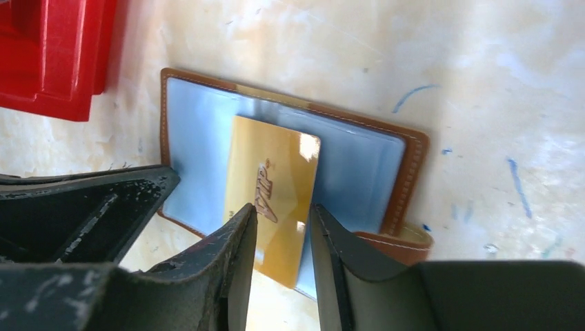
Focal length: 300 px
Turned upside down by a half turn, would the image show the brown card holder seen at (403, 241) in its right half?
No

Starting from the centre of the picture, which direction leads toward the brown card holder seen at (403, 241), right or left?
Right

